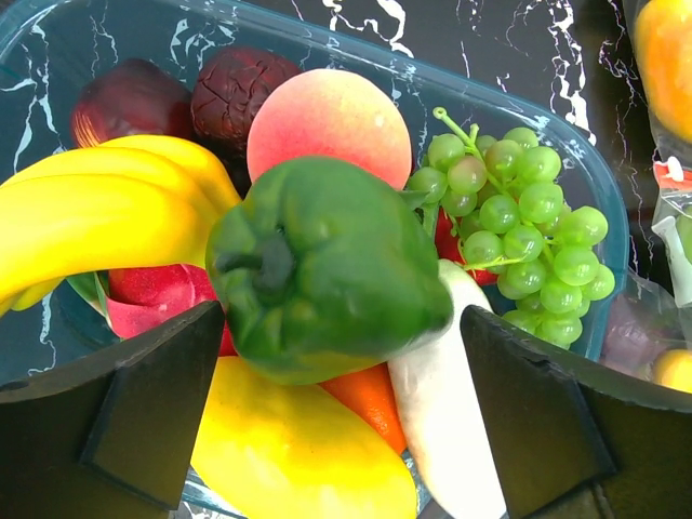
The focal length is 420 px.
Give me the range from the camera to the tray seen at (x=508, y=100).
23 centimetres
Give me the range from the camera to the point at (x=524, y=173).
20 centimetres
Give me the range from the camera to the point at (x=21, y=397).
7 centimetres
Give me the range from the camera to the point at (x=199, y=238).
17 centimetres
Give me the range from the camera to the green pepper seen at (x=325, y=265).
12 centimetres
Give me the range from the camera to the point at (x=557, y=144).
23 centimetres
